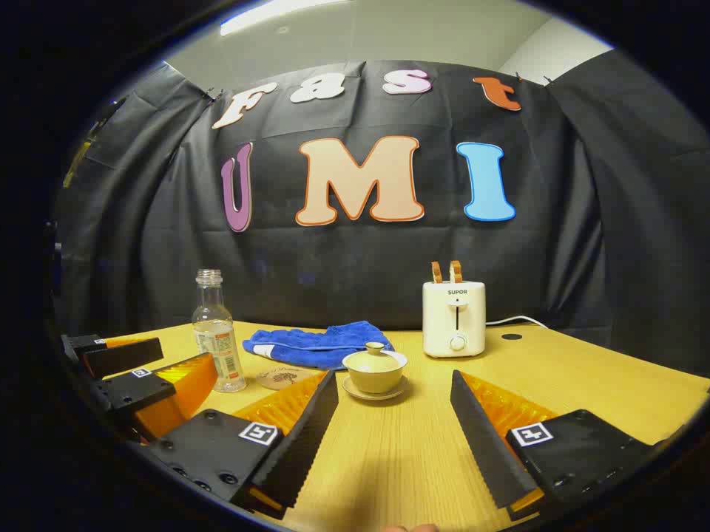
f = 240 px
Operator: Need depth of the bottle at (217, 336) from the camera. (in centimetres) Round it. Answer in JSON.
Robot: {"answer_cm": 28}
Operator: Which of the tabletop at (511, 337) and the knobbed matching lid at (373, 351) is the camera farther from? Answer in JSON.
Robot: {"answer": "tabletop"}
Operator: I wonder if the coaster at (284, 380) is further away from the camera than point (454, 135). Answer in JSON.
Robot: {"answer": false}
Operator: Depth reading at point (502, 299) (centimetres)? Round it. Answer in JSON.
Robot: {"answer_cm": 60}
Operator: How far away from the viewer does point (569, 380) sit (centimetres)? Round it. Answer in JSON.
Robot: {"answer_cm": 20}
